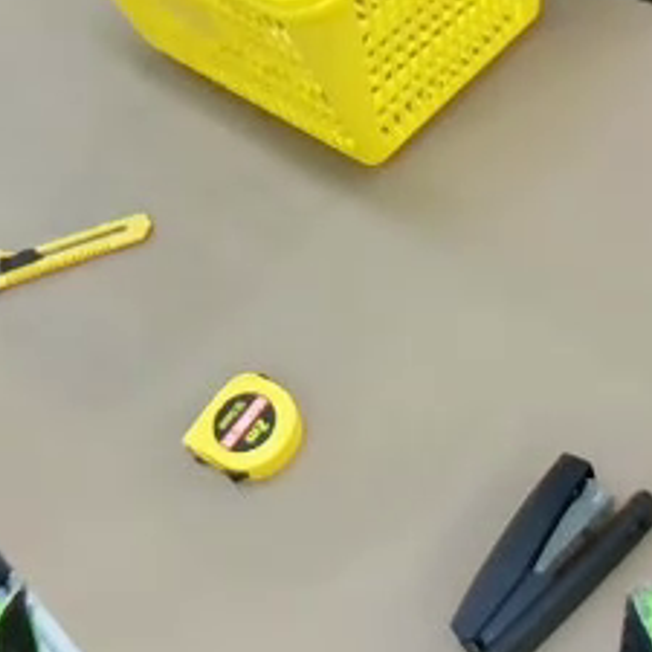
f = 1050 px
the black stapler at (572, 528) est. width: 5.2 cm.
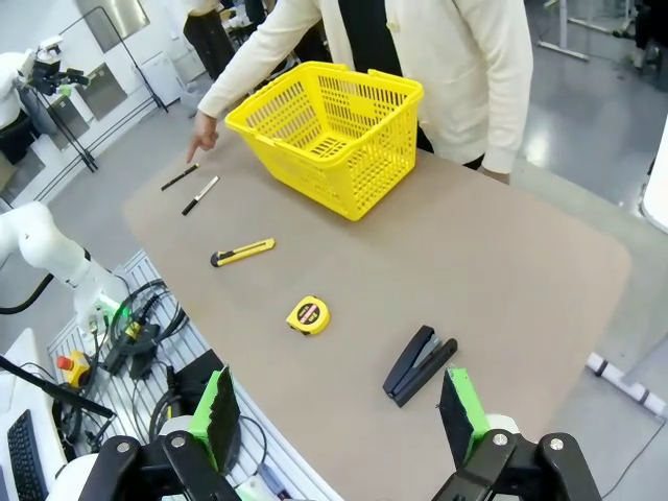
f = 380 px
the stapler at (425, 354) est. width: 5.2 cm.
